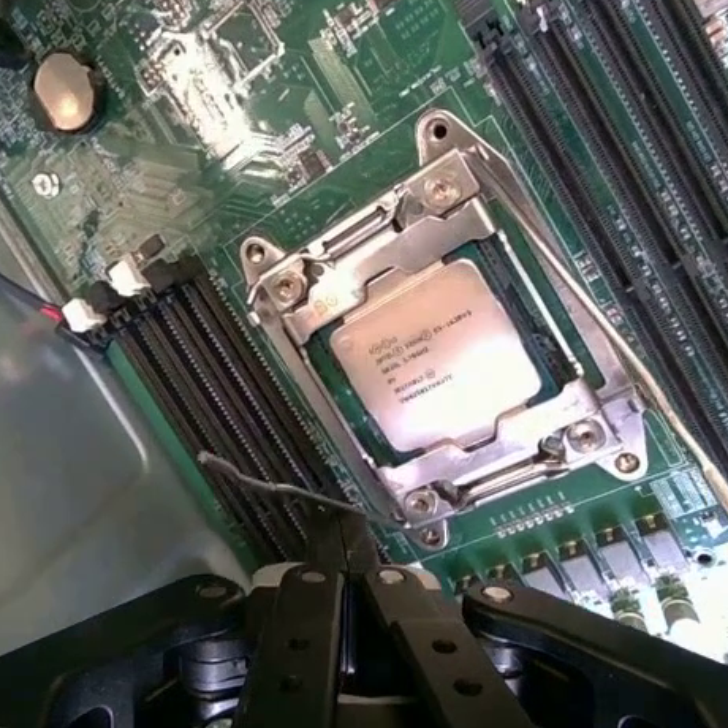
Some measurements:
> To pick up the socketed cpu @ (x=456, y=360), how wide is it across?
roughly 0.044 m
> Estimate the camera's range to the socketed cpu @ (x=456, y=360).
roughly 0.156 m
